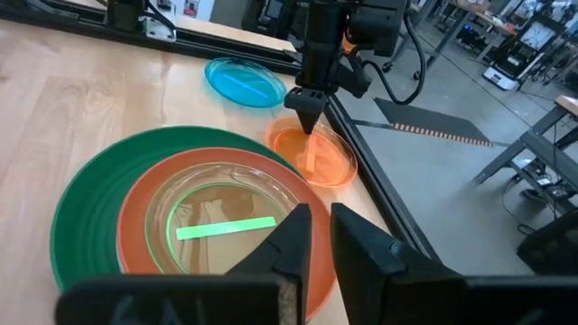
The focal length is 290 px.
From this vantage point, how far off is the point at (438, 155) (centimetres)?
243.1 cm.

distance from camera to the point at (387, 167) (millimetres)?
2047 mm.

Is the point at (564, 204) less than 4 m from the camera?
Yes.

